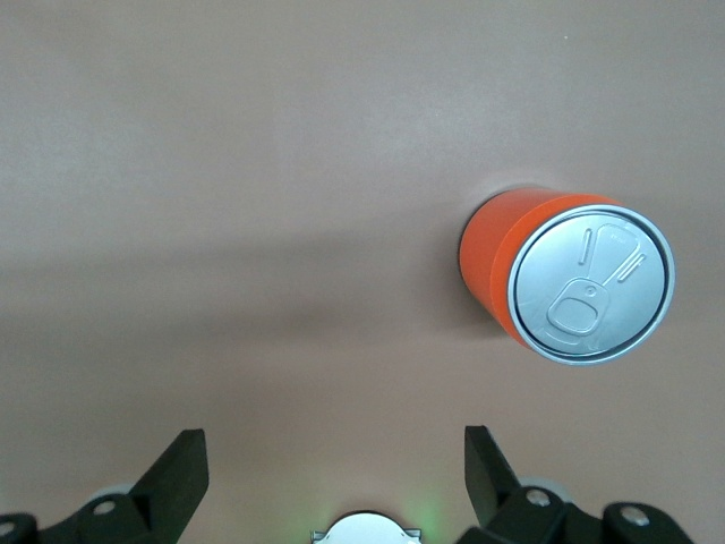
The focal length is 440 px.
[request] How far does the orange can sit to either side of the jaws?
[reply] Right by 9.1 inches.
[request] Along the direction of approach, how far does the orange can lie ahead of the tips?
[reply] 11.9 inches.
